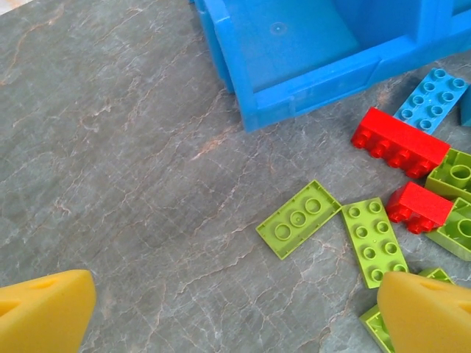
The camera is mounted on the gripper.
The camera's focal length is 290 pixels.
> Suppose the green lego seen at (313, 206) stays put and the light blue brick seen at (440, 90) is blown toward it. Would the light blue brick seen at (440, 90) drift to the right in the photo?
no
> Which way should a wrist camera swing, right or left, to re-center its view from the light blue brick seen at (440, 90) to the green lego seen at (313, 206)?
left
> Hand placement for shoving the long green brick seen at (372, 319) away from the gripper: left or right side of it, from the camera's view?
left
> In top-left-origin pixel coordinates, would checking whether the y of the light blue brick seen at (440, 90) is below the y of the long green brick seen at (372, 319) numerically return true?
yes
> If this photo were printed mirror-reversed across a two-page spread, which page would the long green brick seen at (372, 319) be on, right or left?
left
